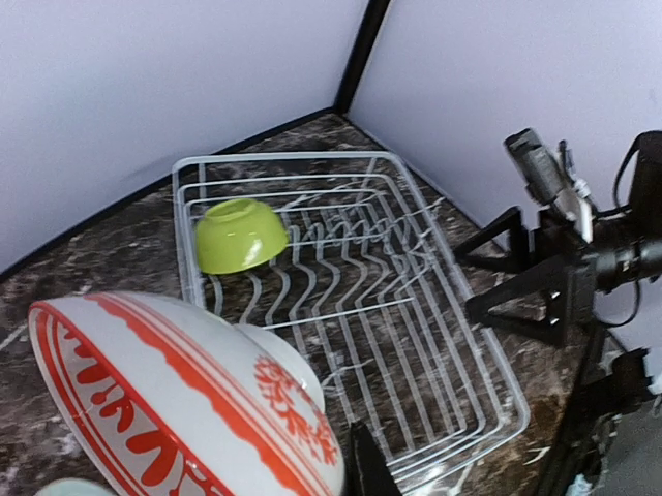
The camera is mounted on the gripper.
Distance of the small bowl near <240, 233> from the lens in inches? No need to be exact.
That's 14 inches.
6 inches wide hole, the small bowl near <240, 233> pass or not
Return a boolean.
true
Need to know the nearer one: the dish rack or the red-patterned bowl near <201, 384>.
Going with the red-patterned bowl.
